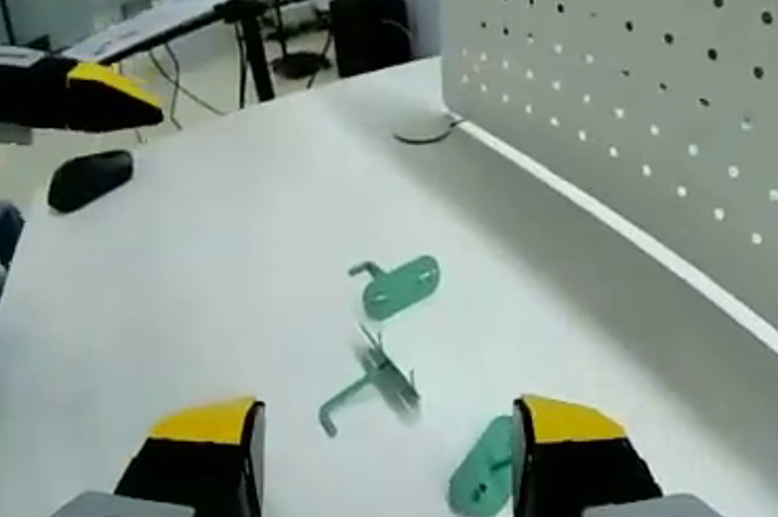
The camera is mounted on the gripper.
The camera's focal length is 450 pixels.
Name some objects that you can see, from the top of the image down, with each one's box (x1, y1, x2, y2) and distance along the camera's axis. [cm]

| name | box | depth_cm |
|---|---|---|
| black computer mouse | [48, 151, 132, 212] | 34.8 |
| green pegboard hook | [349, 254, 439, 322] | 21.7 |
| green pegboard hook | [318, 328, 421, 437] | 18.4 |

